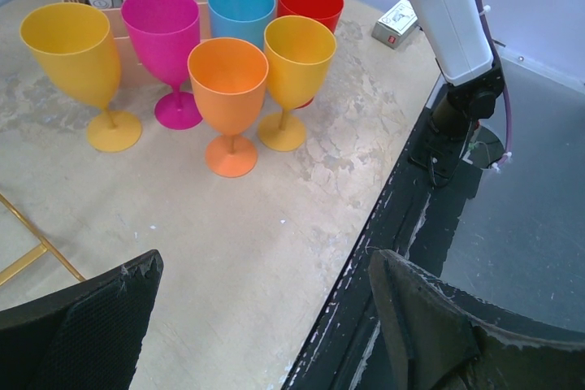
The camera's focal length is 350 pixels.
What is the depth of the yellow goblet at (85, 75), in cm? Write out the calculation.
Physical size ≈ 7.2 cm
Edge pixels: (62, 91), (118, 54)
Apparent size = √((118 - 62)² + (91 - 54)²) = 67 px
Distance from the camera = focal length · physical size / apparent size = 350 · 7.2 / 67 = 37.6 cm
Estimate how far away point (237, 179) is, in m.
0.487
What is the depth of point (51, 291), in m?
0.386
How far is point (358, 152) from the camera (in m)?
0.538
